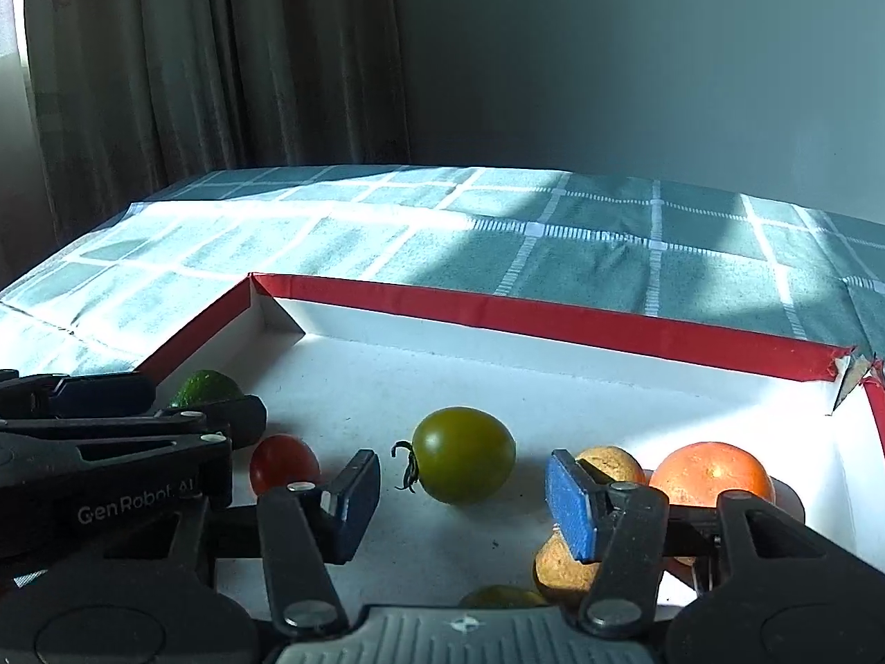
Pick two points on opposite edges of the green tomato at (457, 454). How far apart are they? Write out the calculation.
Actual size ≈ 3.3 cm
Edge pixels: (412, 437), (510, 475)
Apparent size = √((510 − 412)² + (475 − 437)²) = 105 px
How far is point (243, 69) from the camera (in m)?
0.827
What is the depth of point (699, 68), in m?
0.788
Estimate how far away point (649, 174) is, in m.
0.957
